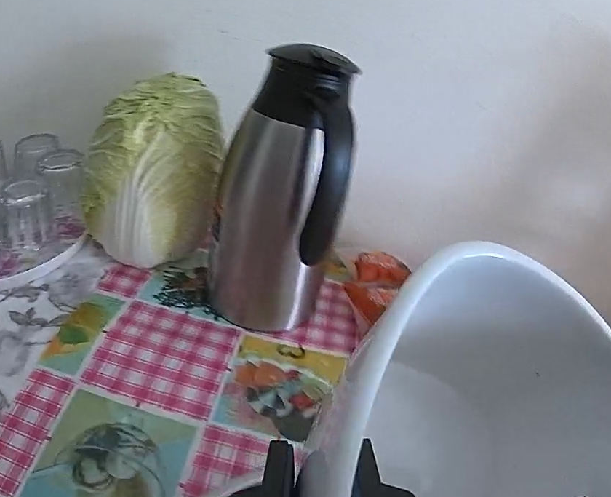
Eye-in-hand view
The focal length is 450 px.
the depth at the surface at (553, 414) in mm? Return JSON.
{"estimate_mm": 128}
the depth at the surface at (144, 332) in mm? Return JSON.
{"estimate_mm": 408}
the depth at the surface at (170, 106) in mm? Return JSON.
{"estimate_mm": 389}
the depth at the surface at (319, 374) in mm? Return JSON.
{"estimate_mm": 413}
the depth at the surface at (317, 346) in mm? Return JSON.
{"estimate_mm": 449}
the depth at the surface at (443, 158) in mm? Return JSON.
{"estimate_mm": 546}
